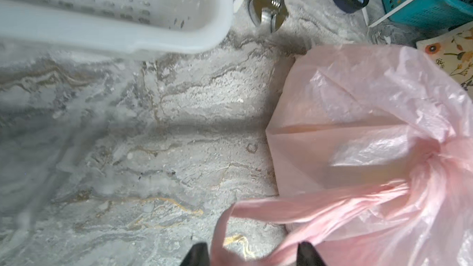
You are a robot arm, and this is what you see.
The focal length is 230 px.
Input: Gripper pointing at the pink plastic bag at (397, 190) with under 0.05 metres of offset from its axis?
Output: nope
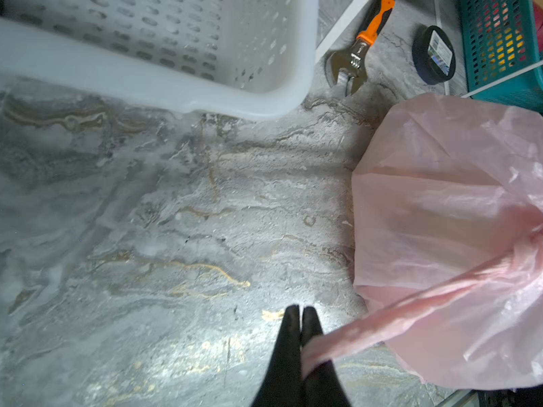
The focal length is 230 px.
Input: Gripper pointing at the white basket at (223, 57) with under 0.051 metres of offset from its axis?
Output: nope
